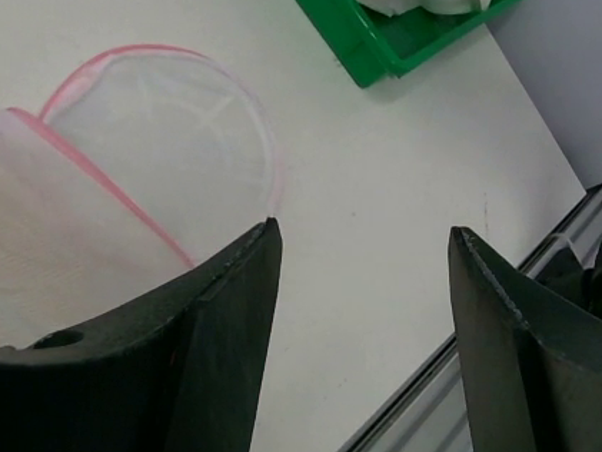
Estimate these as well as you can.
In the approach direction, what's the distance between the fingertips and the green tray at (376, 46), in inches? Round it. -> Moving straight along its axis, the tool tip reaches the level of the green tray at (376, 46) after 13 in.
